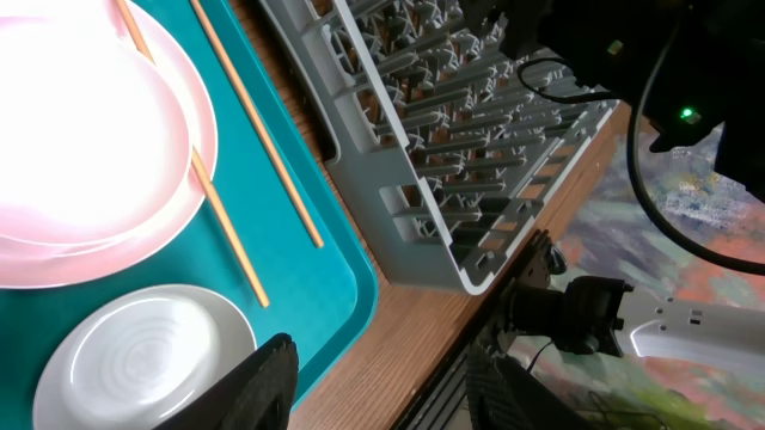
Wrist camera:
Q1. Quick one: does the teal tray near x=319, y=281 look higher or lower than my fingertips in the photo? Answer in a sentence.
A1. In the photo, the teal tray near x=319, y=281 appears higher than the fingertips.

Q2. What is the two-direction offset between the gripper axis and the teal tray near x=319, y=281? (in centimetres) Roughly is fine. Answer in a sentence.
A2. Aligning the claw with the teal tray near x=319, y=281 in gripper coordinates takes 6 cm to the left and 14 cm down.

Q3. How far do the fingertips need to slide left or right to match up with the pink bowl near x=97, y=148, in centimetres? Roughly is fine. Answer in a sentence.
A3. For the fingers to line up with the pink bowl near x=97, y=148, the hand should shift 18 cm to the left.

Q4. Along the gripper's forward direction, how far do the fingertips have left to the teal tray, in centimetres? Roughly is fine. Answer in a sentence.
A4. The gripper's remaining advance to be level with the teal tray is 23 cm.

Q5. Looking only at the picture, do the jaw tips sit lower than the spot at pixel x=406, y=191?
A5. Yes.

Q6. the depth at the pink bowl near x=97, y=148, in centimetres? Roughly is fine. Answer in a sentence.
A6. Relative to the camera, the pink bowl near x=97, y=148 sits at a depth of 25 cm.

